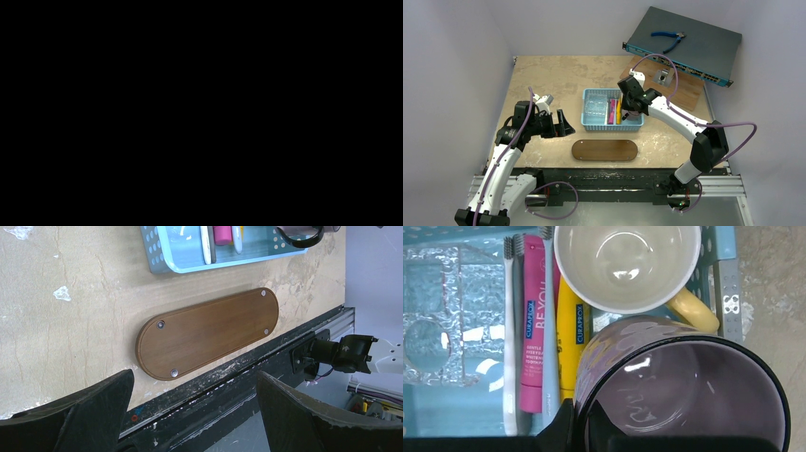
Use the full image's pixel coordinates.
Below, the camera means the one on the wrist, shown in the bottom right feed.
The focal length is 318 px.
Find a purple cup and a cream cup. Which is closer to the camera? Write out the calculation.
Purple cup: pixel (680, 395), depth ≈ 17.9 cm
Cream cup: pixel (627, 237), depth ≈ 26.1 cm
Compare the depths: 17.9 < 26.1
Closer to the camera: purple cup
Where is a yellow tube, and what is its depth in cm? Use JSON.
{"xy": [569, 343], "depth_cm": 25.3}
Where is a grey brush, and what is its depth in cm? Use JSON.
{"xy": [550, 329], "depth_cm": 25.6}
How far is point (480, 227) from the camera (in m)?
0.273
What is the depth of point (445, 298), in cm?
21.3
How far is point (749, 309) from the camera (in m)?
0.265
